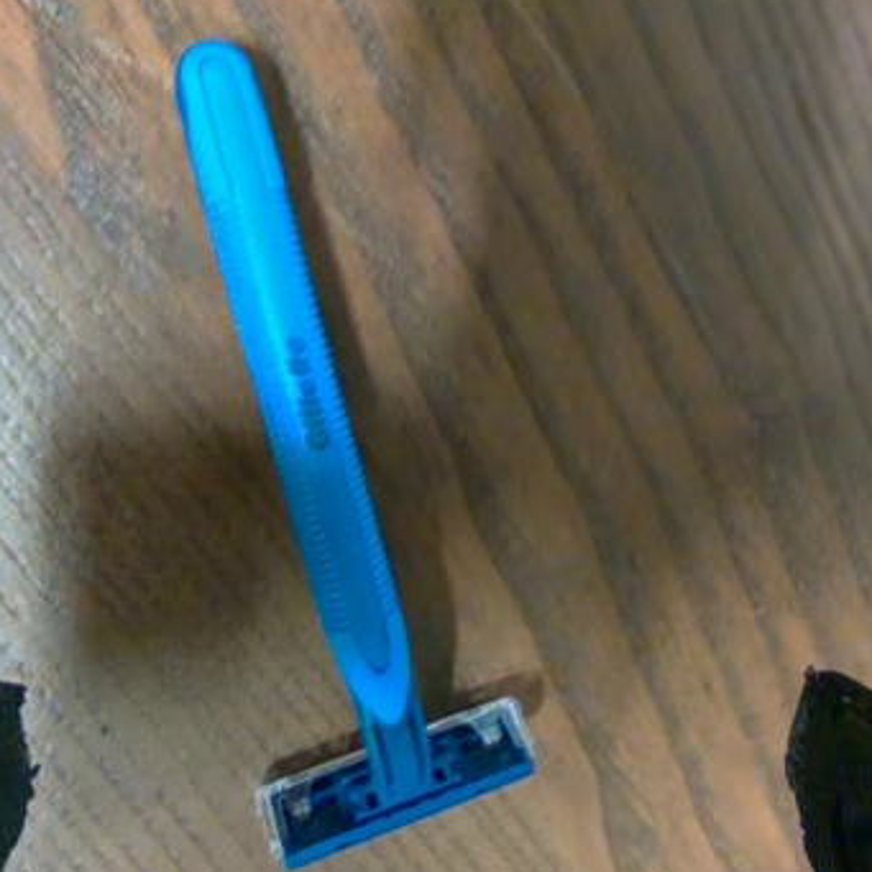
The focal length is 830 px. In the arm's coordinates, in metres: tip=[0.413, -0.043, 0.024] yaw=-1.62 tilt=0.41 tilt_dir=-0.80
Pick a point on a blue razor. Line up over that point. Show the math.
Blue razor: pixel (315, 453)
Going straight down, the gripper lands at: (346, 658)
Gap right in the picture ≈ -0.003 m
Gap up in the picture ≈ 0.028 m
Picture right, in the arm's axes = (cos(yaw), sin(yaw)) = (cos(-1.62), sin(-1.62)) = (-0.049, -0.999)
Picture up, in the arm's axes = (-sin(yaw), cos(yaw)) = (0.999, -0.049)
Move = gap right × picture right + gap up × picture up = -0.003 × (-0.049, -0.999) + 0.028 × (0.999, -0.049) = (0.028, 0.002) m
New position = tip + move = (0.413, -0.043) + (0.028, 0.002) = (0.441, -0.041) m
Distance to move = √(0.028² + 0.002²) = 0.028 m
Lined up before moving (within 0.02 m)? 0.028 ≥ 0.02, so no
